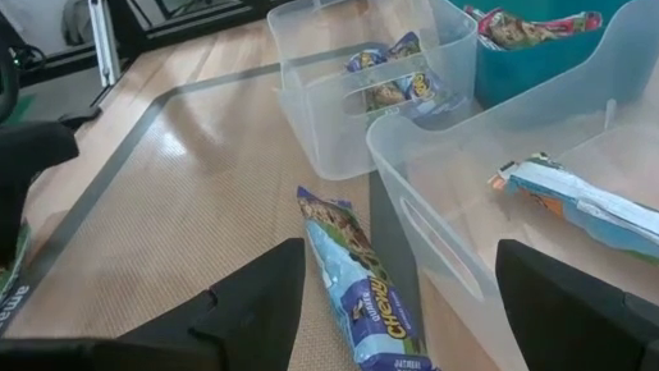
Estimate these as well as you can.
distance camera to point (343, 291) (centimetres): 20.2
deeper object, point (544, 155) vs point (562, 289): point (544, 155)
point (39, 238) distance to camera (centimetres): 36.4
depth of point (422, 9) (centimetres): 37.4
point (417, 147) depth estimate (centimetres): 22.0
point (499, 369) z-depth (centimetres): 17.7
